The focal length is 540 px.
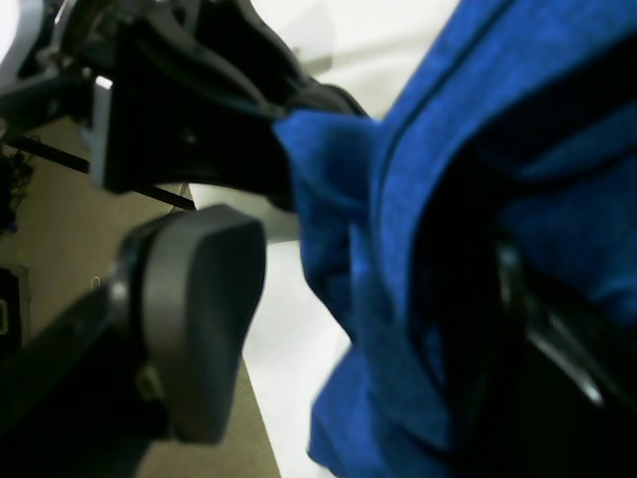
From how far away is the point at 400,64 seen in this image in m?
0.205

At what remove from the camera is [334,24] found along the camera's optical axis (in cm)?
23.7

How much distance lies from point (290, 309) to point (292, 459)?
0.059 metres

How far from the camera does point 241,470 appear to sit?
1077mm

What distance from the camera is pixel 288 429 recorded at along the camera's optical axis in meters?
0.207

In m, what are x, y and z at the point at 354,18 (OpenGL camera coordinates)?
(0.015, 0.090, -0.229)

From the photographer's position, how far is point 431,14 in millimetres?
202

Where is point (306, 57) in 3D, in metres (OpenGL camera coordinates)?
(-0.004, 0.078, -0.244)

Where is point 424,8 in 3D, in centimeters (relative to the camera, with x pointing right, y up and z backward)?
(4.0, 8.5, -20.5)

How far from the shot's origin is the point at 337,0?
0.240m

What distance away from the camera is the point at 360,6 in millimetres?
229

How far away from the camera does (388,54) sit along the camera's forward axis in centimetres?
21.1

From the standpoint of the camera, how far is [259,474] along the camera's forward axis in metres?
1.049
